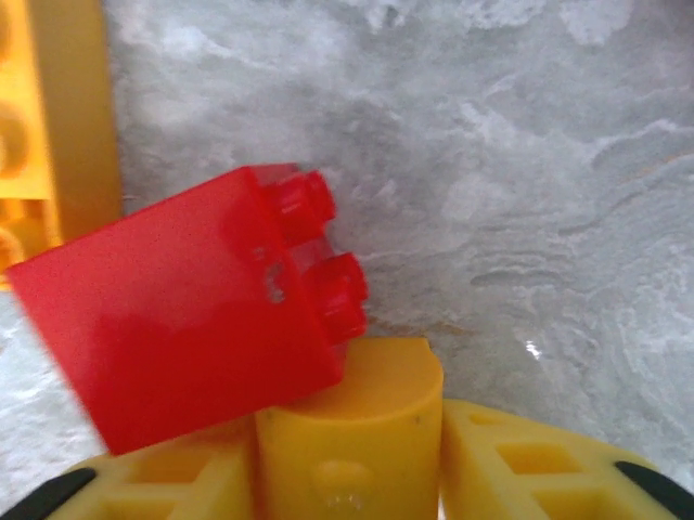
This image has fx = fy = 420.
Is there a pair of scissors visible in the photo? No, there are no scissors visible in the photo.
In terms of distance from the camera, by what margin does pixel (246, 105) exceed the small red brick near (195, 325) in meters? 0.023 m
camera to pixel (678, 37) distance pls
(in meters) 0.072 m
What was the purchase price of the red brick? The photo cannot show this.
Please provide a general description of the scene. A red toy brick with round studs lies tilted above the yellow gripper parts at the bottom of the view. Part of a yellow-orange studded brick appears at the upper left edge. The surface beneath them is grey with a mottled, stone-like pattern.
